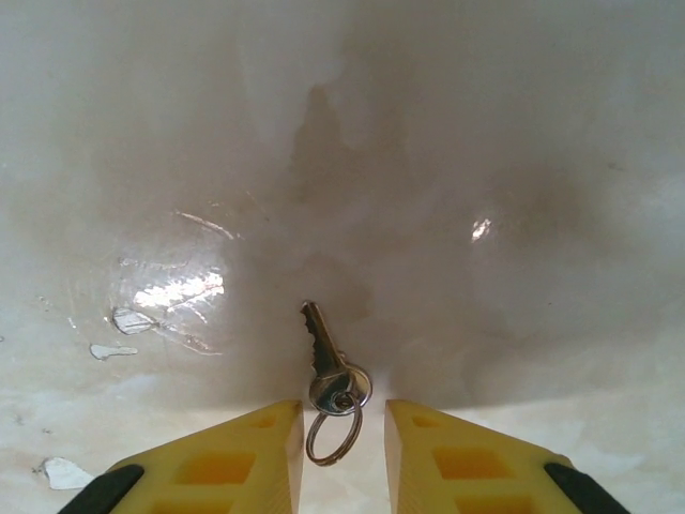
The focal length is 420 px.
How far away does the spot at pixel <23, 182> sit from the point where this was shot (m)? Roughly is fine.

Approximately 0.07 metres.

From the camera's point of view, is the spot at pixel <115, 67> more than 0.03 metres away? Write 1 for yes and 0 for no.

1

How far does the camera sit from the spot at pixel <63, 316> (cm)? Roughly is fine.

Close to 9 centimetres.

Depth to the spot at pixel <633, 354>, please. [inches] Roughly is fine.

About 3 inches from the camera.

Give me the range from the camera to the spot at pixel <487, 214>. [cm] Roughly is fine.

Its depth is about 8 centimetres.

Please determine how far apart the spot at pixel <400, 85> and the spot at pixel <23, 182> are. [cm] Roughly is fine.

It's about 7 centimetres.

